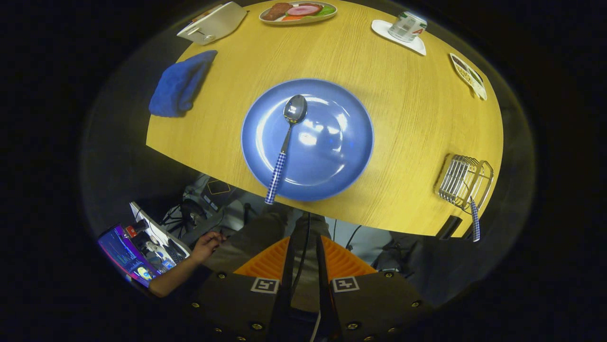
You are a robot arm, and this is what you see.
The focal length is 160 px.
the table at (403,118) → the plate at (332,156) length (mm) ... 155
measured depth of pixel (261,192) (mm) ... 280
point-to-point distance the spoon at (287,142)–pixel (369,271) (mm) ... 223
